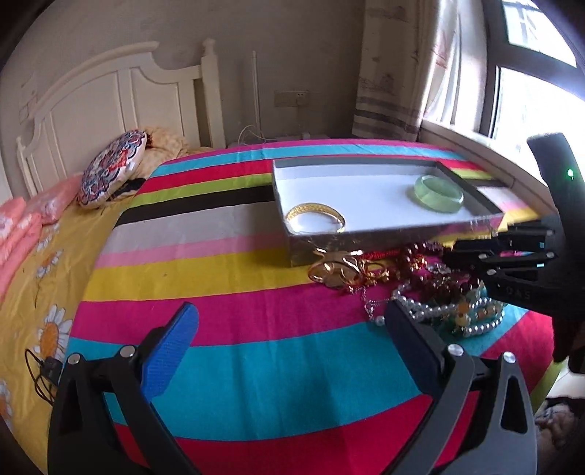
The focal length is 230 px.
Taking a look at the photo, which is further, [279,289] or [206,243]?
[206,243]

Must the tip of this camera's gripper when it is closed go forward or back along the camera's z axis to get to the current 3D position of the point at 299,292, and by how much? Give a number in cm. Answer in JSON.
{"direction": "forward", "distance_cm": 3.8}

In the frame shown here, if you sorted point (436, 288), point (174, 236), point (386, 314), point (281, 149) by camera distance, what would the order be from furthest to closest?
point (281, 149)
point (174, 236)
point (436, 288)
point (386, 314)

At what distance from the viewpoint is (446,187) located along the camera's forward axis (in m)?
0.277

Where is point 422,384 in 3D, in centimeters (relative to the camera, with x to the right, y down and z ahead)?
(4.9, 5.4, 6.1)

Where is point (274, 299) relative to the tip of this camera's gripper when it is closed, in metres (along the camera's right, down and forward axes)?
(-0.013, 0.009, 0.034)

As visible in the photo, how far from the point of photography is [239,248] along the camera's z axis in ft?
0.684

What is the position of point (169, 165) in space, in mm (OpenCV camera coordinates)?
(-262, -160, 412)

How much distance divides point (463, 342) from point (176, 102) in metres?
1.208

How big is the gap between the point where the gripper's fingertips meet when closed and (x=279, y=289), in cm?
4.2

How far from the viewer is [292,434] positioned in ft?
0.295

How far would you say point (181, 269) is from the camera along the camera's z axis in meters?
0.188

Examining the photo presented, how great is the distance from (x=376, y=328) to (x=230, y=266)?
0.129 metres

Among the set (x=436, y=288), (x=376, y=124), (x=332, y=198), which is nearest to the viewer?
(x=436, y=288)

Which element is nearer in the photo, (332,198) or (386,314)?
(386,314)

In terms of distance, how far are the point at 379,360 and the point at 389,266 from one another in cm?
8.6

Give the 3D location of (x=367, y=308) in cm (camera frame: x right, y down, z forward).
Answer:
(5.5, 5.0, 15.5)

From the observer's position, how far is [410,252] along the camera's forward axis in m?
0.187

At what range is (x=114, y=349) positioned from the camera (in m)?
0.120

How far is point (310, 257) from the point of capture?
0.184m

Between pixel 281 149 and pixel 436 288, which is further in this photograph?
pixel 281 149

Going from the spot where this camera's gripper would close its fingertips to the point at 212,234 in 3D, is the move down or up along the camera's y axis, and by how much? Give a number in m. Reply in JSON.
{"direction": "up", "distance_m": 0.041}

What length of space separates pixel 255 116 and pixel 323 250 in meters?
1.024

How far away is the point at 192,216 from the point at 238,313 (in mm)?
153

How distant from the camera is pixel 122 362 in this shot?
55 mm

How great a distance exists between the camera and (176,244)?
215 millimetres

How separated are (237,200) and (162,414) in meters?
0.245
